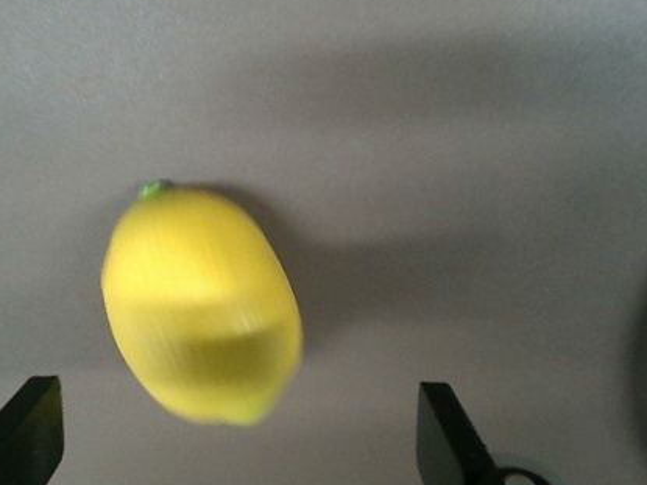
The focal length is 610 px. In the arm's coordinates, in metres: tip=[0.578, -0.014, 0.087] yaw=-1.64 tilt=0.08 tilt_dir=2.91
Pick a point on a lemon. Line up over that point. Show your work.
Lemon: pixel (200, 300)
Going straight down, the gripper lands at: (250, 345)
Offset right in the picture ≈ -0.016 m
Offset up in the picture ≈ 0.017 m
Picture right, in the arm's axes = (cos(yaw), sin(yaw)) = (cos(-1.64), sin(-1.64)) = (-0.069, -0.998)
Picture up, in the arm's axes = (-sin(yaw), cos(yaw)) = (0.998, -0.069)
Move = offset right × picture right + offset up × picture up = -0.016 × (-0.069, -0.998) + 0.017 × (0.998, -0.069) = (0.018, 0.015) m
Target = tip + move = (0.578, -0.014) + (0.018, 0.015) = (0.596, 0.001) m
Length of the move = √(0.018² + 0.015²) = 0.023 m
Already lined up (within 0.02 m)? 0.023 ≥ 0.02, so no
